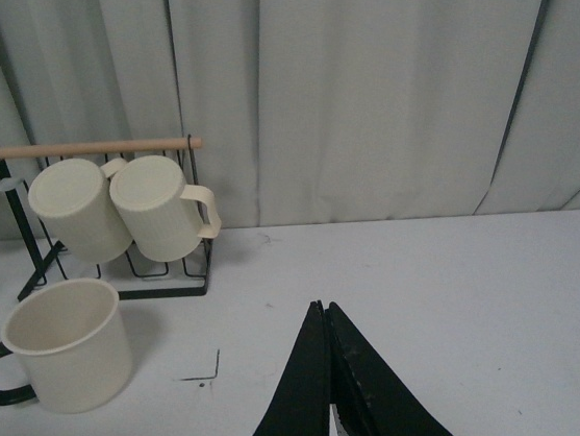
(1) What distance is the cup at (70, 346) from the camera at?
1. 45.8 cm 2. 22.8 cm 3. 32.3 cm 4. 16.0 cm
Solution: 3
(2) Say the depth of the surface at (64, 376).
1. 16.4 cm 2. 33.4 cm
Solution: 2
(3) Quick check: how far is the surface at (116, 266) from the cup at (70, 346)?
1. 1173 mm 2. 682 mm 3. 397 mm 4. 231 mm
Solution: 4
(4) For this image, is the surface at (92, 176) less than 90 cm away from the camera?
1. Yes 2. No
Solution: 1
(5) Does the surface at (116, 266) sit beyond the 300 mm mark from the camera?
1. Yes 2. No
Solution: 1
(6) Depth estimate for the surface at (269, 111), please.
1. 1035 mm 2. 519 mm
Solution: 2
